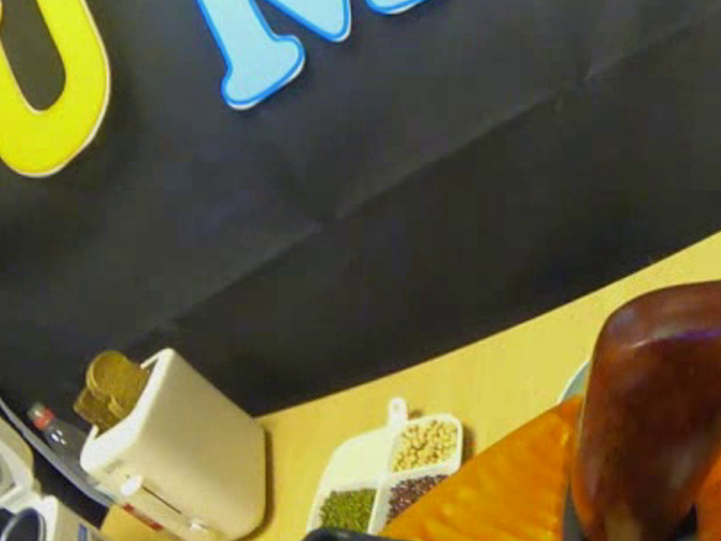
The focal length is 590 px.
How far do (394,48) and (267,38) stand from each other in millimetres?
151

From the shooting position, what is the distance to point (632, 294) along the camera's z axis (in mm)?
453

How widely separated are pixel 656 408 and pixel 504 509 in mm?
45

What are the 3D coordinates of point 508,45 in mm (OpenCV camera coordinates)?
(137, -252, 518)

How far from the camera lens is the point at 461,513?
10.0cm

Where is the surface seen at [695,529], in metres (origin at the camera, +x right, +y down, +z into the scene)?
(0.050, 0.055, 0.080)

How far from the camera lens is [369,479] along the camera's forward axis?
0.46 meters

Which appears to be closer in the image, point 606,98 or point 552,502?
point 552,502

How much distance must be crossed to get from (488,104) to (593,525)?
532 millimetres

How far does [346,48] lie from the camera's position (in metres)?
0.57

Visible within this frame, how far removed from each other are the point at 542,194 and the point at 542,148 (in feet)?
0.19

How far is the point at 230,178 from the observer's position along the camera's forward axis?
68.1 cm

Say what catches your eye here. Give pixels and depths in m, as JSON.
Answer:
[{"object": "wooden spoon", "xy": [664, 406], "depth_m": 0.067}]

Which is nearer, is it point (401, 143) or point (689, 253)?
point (689, 253)

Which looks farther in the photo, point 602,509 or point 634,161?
point 634,161

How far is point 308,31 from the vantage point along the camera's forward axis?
22.82 inches

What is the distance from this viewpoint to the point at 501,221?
60.5 centimetres

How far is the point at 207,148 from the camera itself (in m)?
0.67
